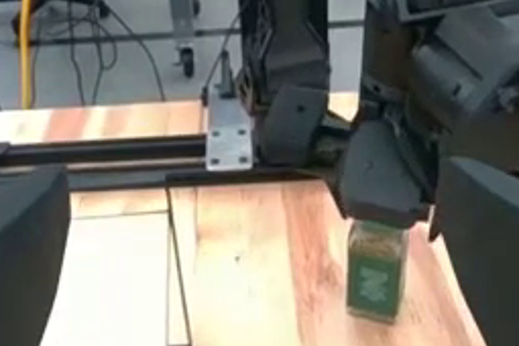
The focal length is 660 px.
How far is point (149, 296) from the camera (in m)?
0.40
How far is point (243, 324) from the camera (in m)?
0.56
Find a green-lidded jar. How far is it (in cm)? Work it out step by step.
Location: (375, 290)
Edge pixels: (349, 269), (403, 275)
Size in the image = sqrt((403 - 349)**2 + (275 - 269)**2) = 54 px
Physical size ~ 4.2 cm
Depth = focal length * physical size / size in the image = 660 * 4.2 / 54 = 51.3 cm
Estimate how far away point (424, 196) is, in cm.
39.7
